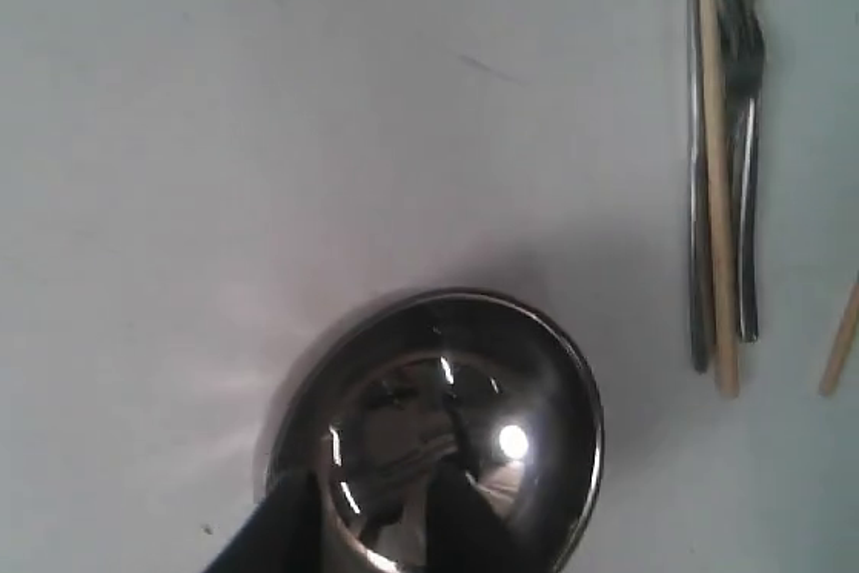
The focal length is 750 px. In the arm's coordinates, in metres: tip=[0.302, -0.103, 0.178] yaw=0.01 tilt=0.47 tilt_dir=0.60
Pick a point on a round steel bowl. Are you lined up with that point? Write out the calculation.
Round steel bowl: at (523, 380)
Spot straight below the gripper: (190, 366)
Offset right in the picture: about 0.113 m
Offset up in the picture: about -0.006 m
Picture right, in the arm's axes = (cos(yaw), sin(yaw)) = (cos(0.01), sin(0.01)) = (1.000, 0.010)
Picture up, in the arm's axes = (-sin(yaw), cos(yaw)) = (-0.010, 1.000)
Move = offset right * picture right + offset up * picture up = 0.113 * (1.000, 0.010) + (-0.006) * (-0.010, 1.000) = (0.113, -0.005) m
New position = tip + move = (0.302, -0.103) + (0.113, -0.005) = (0.415, -0.108) m
Length of the move = sqrt(0.113^2 + (-0.005)^2) = 0.113 m
Lined up (within 0.02 m)? 0.113 >= 0.02, so no
